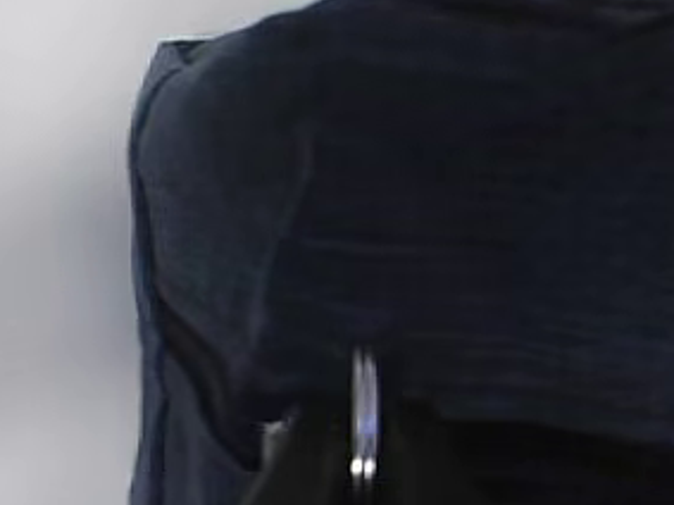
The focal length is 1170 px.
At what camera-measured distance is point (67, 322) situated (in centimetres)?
31.0

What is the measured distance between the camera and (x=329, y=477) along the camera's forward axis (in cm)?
10.0

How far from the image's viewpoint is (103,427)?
313mm

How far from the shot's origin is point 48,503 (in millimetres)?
312

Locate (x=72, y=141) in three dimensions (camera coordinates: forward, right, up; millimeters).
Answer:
(308, -69, 29)

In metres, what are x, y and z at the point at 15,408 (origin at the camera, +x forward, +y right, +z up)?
(0.309, -0.084, -0.041)

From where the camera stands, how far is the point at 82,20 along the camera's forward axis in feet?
1.004

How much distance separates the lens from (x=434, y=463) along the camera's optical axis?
10.2 cm

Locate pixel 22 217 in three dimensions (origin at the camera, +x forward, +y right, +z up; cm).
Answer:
(30.6, -8.2, 0.9)

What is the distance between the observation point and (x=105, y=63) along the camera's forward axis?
1.010 feet

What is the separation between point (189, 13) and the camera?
31.1 cm

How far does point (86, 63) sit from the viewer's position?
307mm
